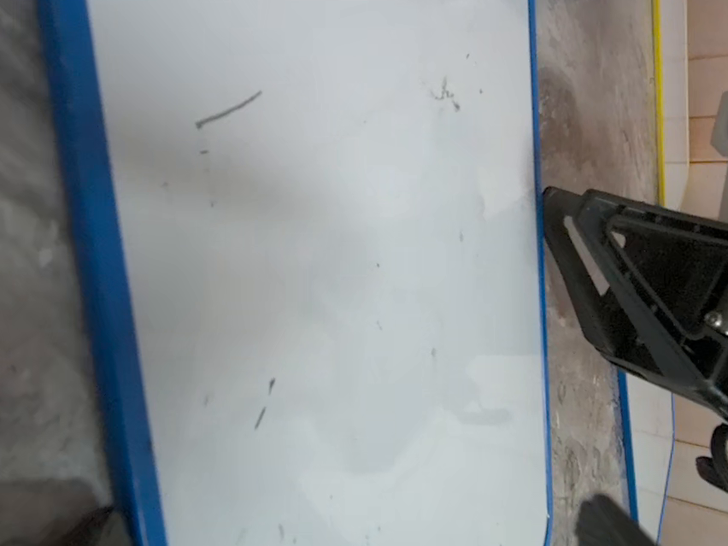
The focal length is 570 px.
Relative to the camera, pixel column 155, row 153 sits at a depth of 9.7 centimeters.
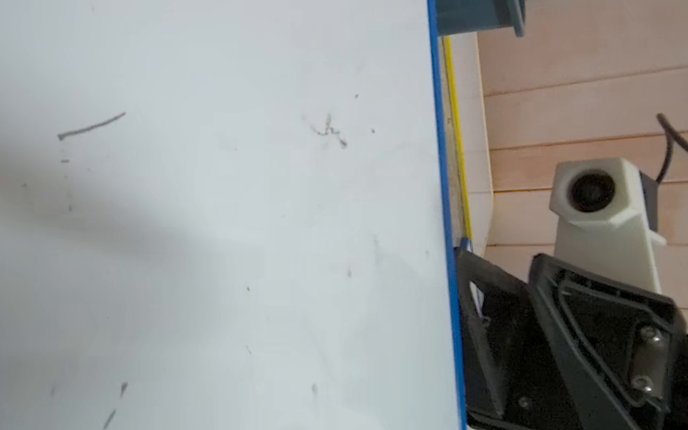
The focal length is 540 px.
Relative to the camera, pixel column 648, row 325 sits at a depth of 27.7 centimeters.
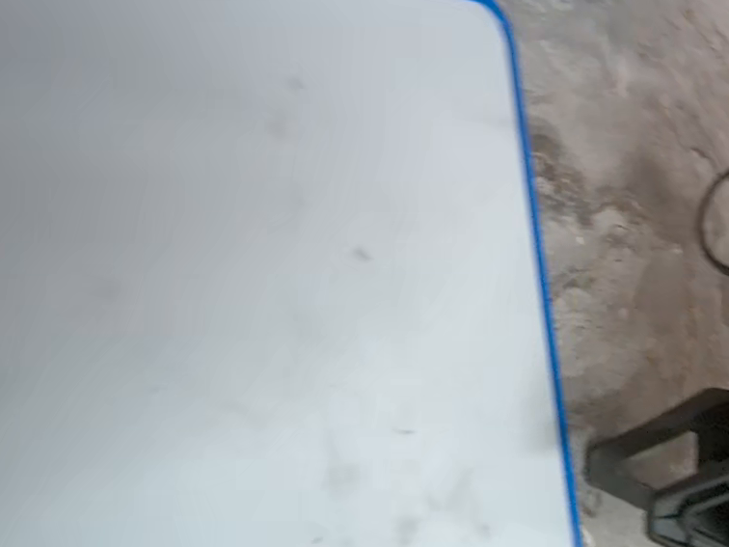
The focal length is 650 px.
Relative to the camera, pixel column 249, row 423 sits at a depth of 18.7 centimeters.
